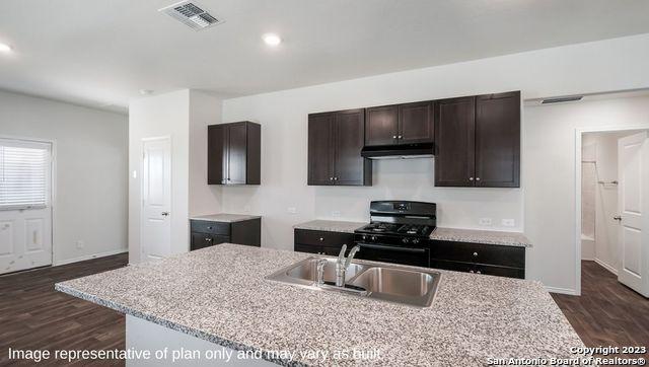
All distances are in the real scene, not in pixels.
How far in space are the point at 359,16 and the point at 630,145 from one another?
13.6 feet

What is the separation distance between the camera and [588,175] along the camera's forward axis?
5559mm

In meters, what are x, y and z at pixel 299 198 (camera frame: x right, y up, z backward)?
(-0.34, -0.20, -4.40)

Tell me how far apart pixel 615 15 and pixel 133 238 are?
20.6 ft

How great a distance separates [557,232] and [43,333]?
18.4ft

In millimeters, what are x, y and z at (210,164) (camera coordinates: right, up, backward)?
(-1679, 276, -4707)

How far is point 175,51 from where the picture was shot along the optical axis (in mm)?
3195

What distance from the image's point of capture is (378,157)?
11.8ft

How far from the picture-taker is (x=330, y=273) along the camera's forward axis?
2.04 m

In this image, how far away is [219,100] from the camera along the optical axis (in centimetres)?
495

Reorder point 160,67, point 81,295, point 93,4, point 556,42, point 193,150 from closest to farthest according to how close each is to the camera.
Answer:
point 81,295 < point 93,4 < point 556,42 < point 160,67 < point 193,150

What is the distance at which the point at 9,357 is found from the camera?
2520 millimetres

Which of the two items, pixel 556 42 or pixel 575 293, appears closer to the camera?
pixel 556 42

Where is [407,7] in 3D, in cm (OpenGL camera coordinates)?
(62, 131, -238)

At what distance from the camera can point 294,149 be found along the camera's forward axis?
14.6 ft

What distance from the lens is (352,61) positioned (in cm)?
342

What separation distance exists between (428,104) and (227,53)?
212 cm

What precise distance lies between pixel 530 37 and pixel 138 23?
3378 millimetres

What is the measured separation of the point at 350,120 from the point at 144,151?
11.0ft

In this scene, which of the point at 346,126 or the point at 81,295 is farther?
the point at 346,126

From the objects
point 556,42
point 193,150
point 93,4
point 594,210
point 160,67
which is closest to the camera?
point 93,4

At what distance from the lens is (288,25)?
267cm

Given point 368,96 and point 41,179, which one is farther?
point 41,179
